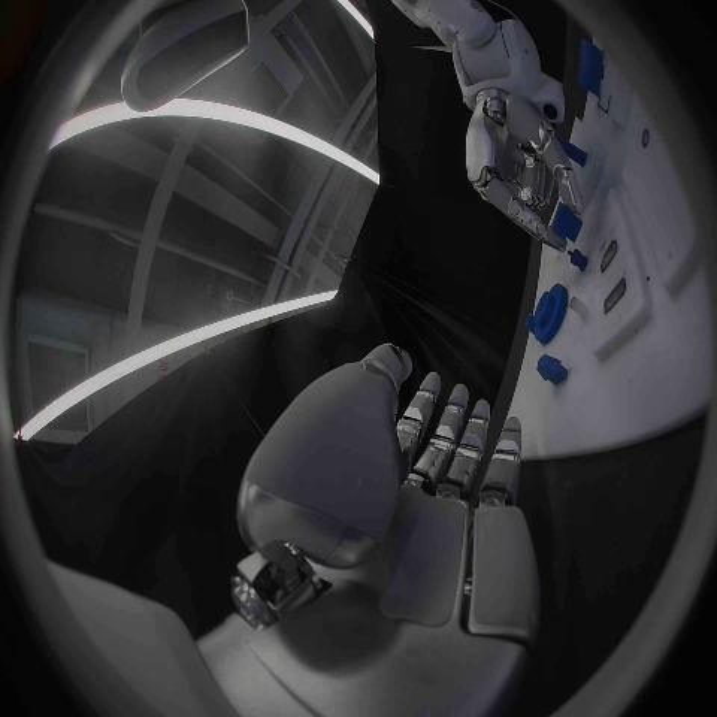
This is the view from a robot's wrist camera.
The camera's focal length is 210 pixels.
1. depth of the surface at (x=244, y=286)
Give it in meters. Digits only.
2.10
2. Depth of the surface at (x=516, y=268) from the viewer? Give it in meters. Digits only.
0.88
3. Which is nearer to the camera, would you say: the surface at (x=360, y=203) or the surface at (x=212, y=283)?
surface at (x=212, y=283)
4. Distance from camera: which is greater, the surface at (x=333, y=150) or the surface at (x=384, y=151)?
surface at (x=333, y=150)
